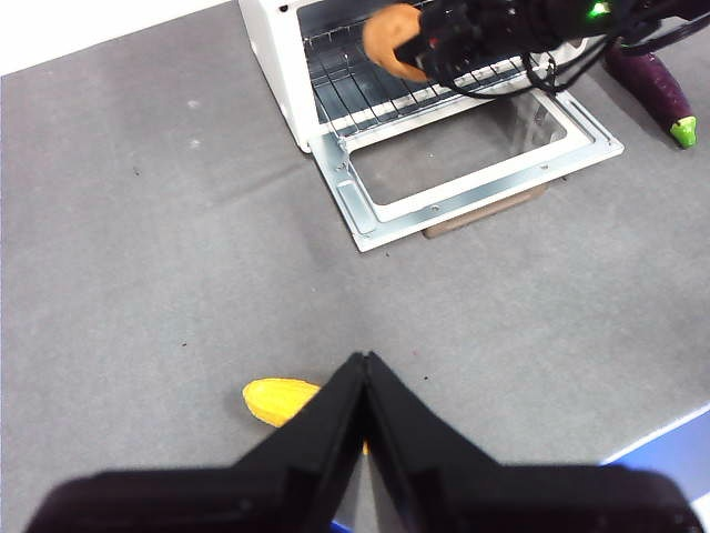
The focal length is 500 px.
### At which pixel can you see the grey table, and how far away, in cm?
(166, 254), 54.4cm

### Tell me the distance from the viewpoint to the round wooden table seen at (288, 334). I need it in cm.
not visible

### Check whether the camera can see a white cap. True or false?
false

